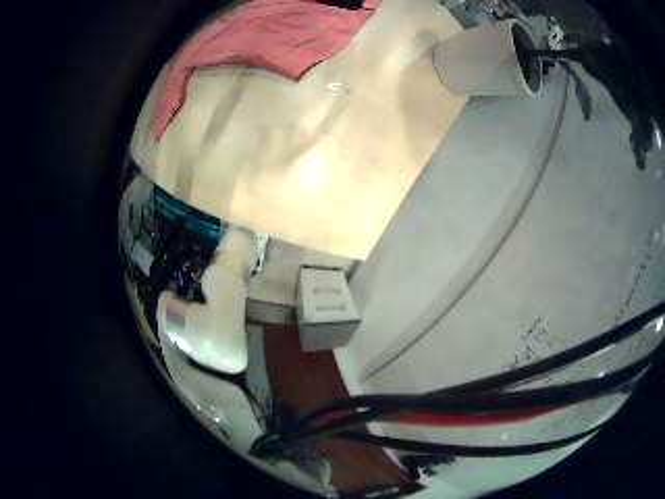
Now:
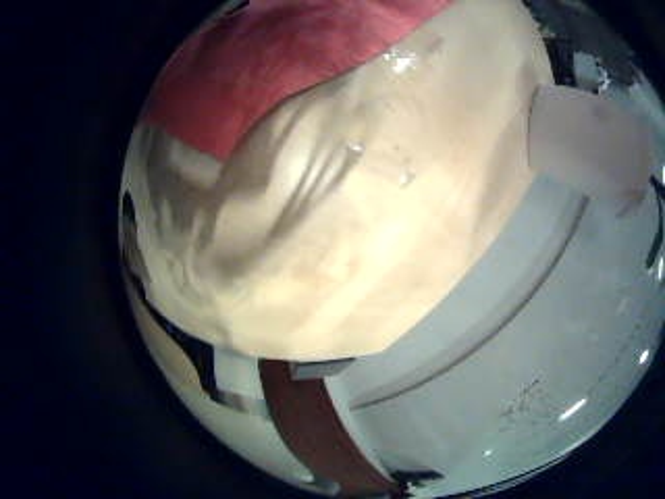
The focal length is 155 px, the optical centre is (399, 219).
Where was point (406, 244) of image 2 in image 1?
[353, 125]
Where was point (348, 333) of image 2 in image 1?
[326, 204]
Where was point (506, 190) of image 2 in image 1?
[426, 105]
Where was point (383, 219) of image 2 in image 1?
[338, 109]
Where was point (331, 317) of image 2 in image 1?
[314, 176]
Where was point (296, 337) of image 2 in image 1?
[290, 199]
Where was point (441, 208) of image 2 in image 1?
[370, 107]
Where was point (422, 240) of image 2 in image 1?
[363, 125]
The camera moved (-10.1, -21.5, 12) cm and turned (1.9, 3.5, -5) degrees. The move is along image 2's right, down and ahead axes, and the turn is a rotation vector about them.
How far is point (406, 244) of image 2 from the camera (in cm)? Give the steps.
Match in image 1: (353, 125)
Lens distortion: too large to triangulate
Depth by eye: about 16.0 cm
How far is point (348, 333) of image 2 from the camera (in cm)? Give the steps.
Match in image 1: (326, 204)
Lens distortion: too large to triangulate
Depth by eye: about 20.3 cm
